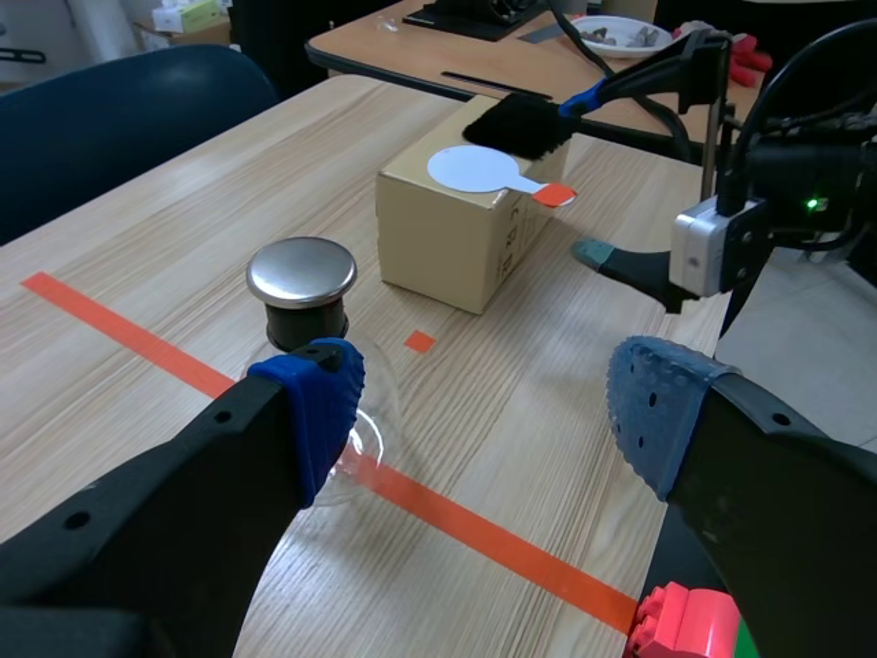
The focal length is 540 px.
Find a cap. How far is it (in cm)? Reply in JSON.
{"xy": [302, 272], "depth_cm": 24.2}
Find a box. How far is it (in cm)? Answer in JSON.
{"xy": [452, 240], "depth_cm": 40.6}
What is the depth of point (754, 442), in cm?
8.7
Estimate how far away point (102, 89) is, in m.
0.59
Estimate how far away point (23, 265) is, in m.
0.46
